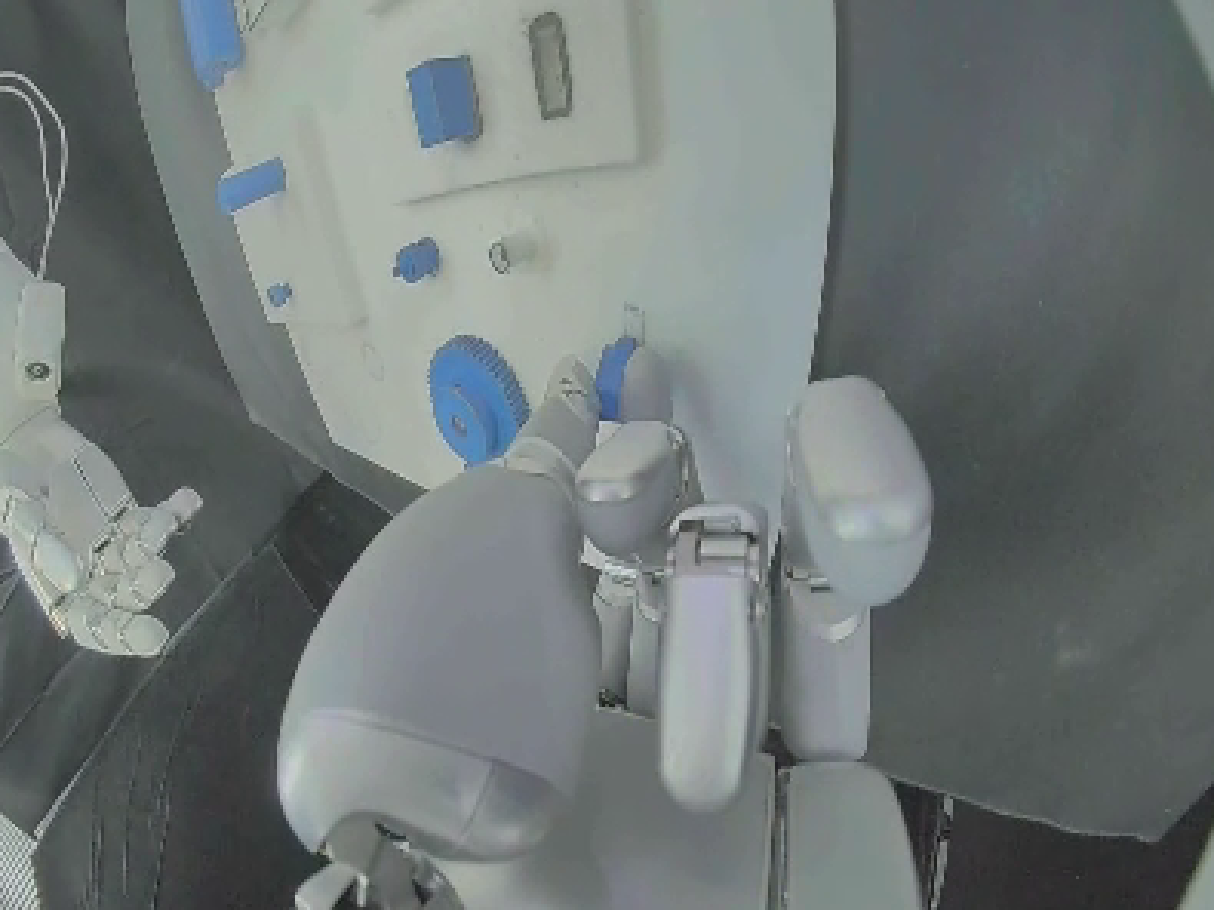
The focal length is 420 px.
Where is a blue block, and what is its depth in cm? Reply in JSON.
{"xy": [441, 93], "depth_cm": 10.6}
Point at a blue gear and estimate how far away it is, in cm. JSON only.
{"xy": [477, 398], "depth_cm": 18.8}
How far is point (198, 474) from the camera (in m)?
0.855
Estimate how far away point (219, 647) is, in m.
0.813
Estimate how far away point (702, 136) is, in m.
0.096
